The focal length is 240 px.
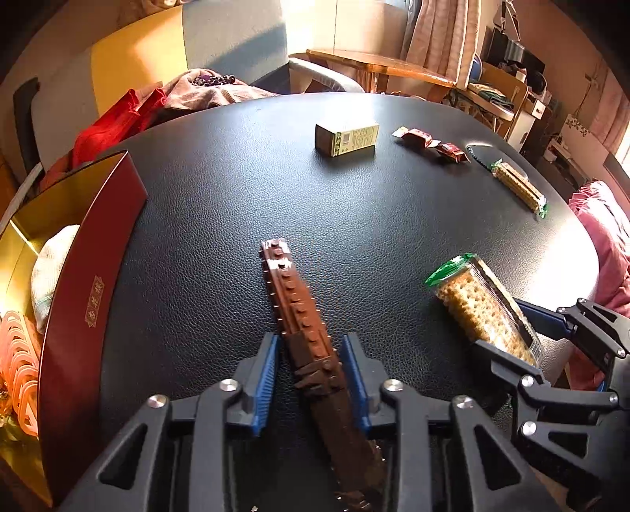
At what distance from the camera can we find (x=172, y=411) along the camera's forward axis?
0.06 metres

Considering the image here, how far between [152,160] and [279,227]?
0.22 meters

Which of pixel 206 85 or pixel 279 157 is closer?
pixel 279 157

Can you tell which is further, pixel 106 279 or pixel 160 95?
pixel 160 95

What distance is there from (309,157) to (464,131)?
0.37m

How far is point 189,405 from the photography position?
2.72 inches

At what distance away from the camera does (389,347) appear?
0.13 meters

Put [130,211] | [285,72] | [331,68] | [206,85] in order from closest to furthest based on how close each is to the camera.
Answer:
[130,211] → [206,85] → [285,72] → [331,68]

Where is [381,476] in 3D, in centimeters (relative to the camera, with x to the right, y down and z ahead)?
(3.3, 9.4, 8.1)

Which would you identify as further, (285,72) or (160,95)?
(285,72)

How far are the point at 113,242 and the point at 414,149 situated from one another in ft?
1.12

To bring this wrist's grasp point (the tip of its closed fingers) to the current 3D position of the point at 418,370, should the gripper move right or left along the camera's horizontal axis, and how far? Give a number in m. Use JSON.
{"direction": "right", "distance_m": 0.064}

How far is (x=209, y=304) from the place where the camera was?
5.64 inches

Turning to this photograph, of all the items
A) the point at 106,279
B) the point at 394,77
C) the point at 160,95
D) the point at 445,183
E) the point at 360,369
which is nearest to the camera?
the point at 360,369

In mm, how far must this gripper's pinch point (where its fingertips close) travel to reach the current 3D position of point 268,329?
25

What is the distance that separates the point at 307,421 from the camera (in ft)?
0.36

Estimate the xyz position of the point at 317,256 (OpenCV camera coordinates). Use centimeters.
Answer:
(0.5, -1.3, 16.5)

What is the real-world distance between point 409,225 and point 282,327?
13.3 cm

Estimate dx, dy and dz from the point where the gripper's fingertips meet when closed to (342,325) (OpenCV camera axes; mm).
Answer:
(19, -5, 9)

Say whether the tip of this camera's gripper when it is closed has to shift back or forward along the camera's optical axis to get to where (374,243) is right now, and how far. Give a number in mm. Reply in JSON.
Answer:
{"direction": "forward", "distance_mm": 44}

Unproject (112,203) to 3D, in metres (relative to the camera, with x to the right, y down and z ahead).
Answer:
(-0.152, -0.055, 0.133)

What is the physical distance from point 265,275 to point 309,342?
5.6cm

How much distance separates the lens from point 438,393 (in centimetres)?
11.8

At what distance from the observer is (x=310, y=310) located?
13.0cm

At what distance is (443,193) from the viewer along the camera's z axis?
0.710ft

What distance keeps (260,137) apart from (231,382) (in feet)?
0.91

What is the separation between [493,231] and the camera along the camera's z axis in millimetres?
193
